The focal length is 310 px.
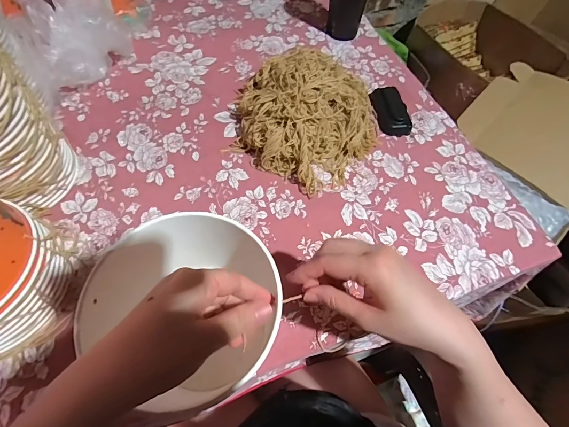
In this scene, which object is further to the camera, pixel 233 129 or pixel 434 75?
pixel 434 75

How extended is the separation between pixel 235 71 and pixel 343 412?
0.61 m

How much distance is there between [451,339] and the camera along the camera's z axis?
0.25m

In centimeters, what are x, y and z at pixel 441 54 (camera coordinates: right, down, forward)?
(54.7, -55.7, 108.9)

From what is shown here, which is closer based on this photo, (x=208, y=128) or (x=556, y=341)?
(x=208, y=128)

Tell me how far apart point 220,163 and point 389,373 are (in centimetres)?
49.2

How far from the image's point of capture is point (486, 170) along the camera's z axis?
50.8cm

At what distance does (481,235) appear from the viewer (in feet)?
1.48

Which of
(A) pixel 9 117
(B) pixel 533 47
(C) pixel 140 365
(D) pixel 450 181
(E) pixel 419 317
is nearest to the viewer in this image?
(C) pixel 140 365

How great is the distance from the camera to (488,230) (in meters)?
0.46

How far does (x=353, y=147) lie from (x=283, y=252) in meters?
0.20

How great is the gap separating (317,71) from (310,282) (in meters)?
0.34

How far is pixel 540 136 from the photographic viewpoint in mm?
945

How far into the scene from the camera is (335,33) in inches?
26.83

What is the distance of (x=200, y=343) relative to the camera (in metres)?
0.21

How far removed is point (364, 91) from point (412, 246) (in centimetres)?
28.2

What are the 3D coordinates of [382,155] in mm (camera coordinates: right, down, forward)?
(164, -97, 522)

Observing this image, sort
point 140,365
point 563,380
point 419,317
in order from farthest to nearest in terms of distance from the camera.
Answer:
point 563,380
point 419,317
point 140,365

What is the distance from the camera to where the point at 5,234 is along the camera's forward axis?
1.007 feet

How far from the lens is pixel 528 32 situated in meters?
1.14

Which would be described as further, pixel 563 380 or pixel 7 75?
pixel 563 380

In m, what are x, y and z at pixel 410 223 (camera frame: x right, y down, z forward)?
(0.183, 0.015, 0.457)

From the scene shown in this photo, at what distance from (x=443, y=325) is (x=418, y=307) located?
2.3 centimetres
